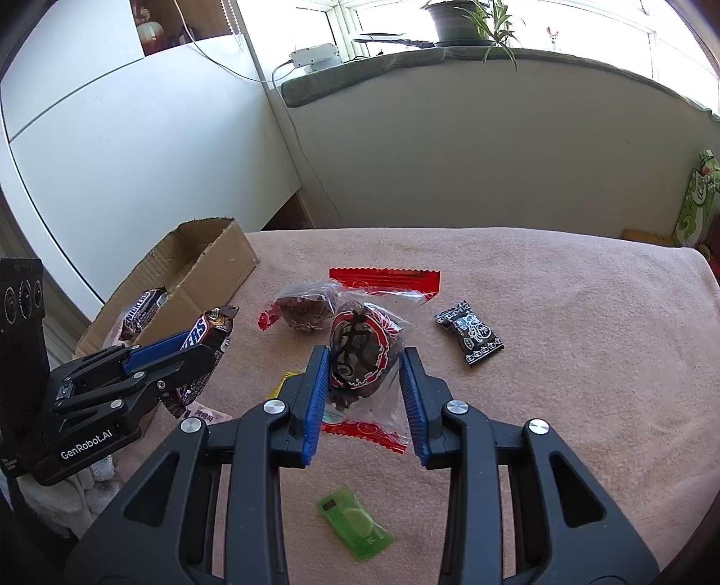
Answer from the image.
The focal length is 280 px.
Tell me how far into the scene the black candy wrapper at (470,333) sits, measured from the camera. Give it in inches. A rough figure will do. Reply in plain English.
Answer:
The camera sees the black candy wrapper at (470,333) at a depth of 7 inches.
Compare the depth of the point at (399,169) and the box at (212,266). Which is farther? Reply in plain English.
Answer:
In this photo, of the point at (399,169) and the box at (212,266), the more distant one is the point at (399,169).
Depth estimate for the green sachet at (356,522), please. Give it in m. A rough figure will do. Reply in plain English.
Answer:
In camera coordinates, the green sachet at (356,522) has a depth of 0.11 meters.
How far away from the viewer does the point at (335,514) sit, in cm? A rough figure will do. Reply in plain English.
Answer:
The point at (335,514) has a depth from the camera of 12 centimeters.
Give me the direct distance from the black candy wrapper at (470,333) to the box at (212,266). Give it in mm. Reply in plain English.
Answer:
The straight-line distance between the black candy wrapper at (470,333) and the box at (212,266) is 241 millimeters.
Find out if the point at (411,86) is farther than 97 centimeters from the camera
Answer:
No
